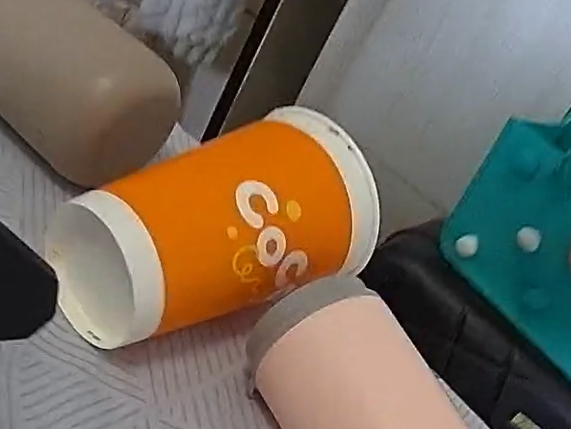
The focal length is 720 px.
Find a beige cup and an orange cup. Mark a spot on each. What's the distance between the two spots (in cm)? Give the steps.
Beige cup: at (75, 85), depth ≈ 31.9 cm
Orange cup: at (273, 207), depth ≈ 29.0 cm
Gap across the image ≈ 10.7 cm
Depth gap = 31.9 - 29.0 = 2.9 cm
Straight-line distance = sqrt(gap across the image^2 + depth gap^2) = sqrt(10.7^2 + 2.9^2) = 11.1 cm
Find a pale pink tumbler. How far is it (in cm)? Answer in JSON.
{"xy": [359, 407], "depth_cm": 25.1}
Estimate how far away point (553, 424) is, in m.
0.73
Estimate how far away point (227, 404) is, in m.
0.29
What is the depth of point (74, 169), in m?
0.33
